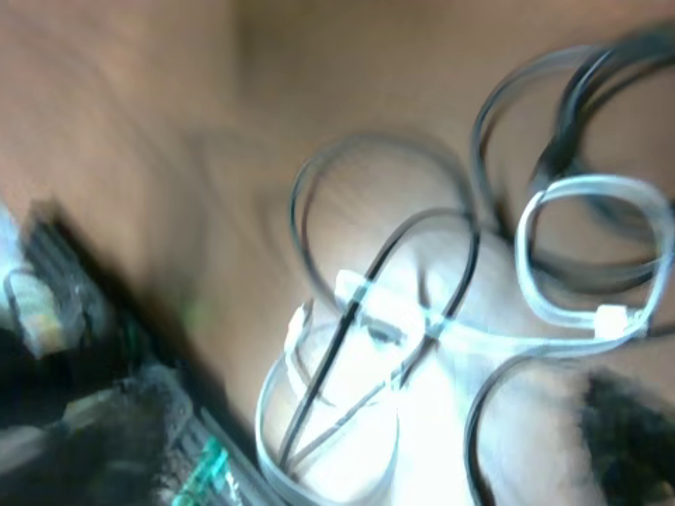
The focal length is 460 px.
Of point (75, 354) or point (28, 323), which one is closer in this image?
point (75, 354)

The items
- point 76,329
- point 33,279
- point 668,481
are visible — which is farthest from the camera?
point 33,279

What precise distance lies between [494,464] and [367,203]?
0.639ft

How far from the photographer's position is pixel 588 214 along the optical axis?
257 millimetres

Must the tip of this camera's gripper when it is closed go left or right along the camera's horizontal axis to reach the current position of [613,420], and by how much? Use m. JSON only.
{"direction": "right", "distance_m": 0.039}

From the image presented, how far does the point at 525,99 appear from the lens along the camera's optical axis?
271mm

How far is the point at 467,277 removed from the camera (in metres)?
0.29

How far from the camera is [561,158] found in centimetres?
26.2

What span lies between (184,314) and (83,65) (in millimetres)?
282

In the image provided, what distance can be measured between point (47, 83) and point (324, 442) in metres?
0.48

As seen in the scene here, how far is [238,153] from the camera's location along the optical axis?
1.259ft

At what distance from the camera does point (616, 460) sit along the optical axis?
74 millimetres

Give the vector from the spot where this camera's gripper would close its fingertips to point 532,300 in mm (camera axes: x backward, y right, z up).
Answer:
(-180, 115, 5)

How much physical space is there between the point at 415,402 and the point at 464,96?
21.0 cm

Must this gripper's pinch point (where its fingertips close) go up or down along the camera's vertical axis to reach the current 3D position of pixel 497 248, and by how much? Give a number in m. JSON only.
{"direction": "up", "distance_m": 0.038}

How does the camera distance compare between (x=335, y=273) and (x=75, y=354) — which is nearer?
(x=335, y=273)

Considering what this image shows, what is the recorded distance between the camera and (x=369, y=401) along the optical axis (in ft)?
1.10

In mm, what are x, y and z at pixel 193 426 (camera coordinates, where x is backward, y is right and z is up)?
(-391, -121, -146)

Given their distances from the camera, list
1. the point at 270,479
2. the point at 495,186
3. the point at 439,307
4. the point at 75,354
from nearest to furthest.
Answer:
the point at 495,186, the point at 439,307, the point at 270,479, the point at 75,354

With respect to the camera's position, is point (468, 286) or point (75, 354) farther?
point (75, 354)

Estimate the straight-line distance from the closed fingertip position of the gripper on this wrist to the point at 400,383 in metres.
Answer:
0.24

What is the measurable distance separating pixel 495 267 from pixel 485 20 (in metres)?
0.16

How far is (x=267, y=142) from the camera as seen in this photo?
1.209 ft

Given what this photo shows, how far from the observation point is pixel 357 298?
0.34 m

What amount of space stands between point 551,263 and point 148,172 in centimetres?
36.0

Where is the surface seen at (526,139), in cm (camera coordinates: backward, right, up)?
(-27.2, 11.6, 6.9)

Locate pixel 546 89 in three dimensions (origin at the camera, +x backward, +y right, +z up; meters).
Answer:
(-0.265, 0.125, 0.098)
